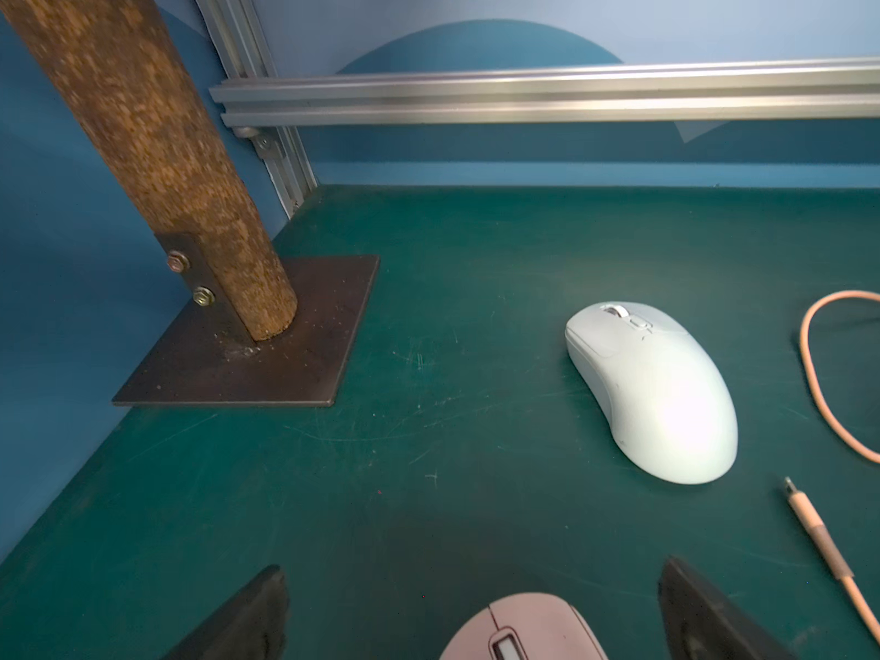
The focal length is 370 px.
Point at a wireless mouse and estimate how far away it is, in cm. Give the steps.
Pixel: (652, 377)
Edges: (606, 417), (711, 360)
Size in pixels = √((711 - 606)² + (417 - 360)²) = 119 px
Actual size ≈ 6.0 cm
Depth = focal length · actual size / size in pixels = 370 · 6.0 / 119 = 18.7 cm
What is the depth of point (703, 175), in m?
0.358
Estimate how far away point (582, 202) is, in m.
0.346
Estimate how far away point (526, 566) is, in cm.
15.8
